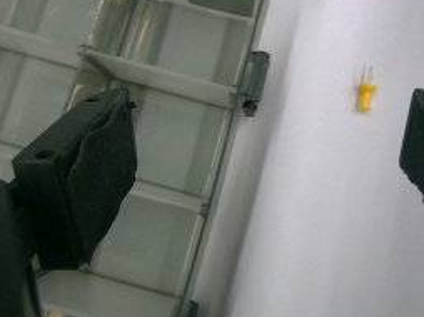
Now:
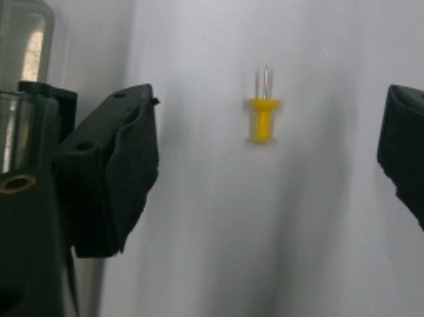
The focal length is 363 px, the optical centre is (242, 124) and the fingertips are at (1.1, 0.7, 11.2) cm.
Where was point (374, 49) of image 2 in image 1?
out of view
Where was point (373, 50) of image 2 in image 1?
out of view
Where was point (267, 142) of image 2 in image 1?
[366, 110]
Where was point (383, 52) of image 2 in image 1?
out of view
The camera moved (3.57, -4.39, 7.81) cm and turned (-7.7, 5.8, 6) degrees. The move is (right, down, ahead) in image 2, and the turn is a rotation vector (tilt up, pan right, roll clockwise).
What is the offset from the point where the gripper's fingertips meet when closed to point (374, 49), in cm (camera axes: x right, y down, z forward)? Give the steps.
Match in image 1: out of view, so can't triangulate
Depth ≈ 11.8 cm
Right of the camera = (x − centre x) × depth ÷ focal length = (374 − 242) × 11.8 ÷ 363 = 4.3 cm
Down from the camera = (y − centre y) × depth ÷ focal length = (49 − 124) × 11.8 ÷ 363 = -2.4 cm
From the fingertips = (right, down, depth) − fingertips = (4.3, -2.4, 11.8) − (1.1, 0.7, 11.2) = (3.2, -3.1, 0.6) cm
Between the fingers? no
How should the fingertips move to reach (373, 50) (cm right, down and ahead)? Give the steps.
Match in image 1: out of view, so can't triangulate
Depth ≈ 11.8 cm
Right of the camera = (x − centre x) × depth ÷ focal length = (373 − 242) × 11.8 ÷ 363 = 4.3 cm
Down from the camera = (y − centre y) × depth ÷ focal length = (50 − 124) × 11.8 ÷ 363 = -2.4 cm
From the fingertips = (right, down, depth) − fingertips = (4.3, -2.4, 11.8) − (1.1, 0.7, 11.2) = (3.2, -3.1, 0.6) cm
Between the fingers? no
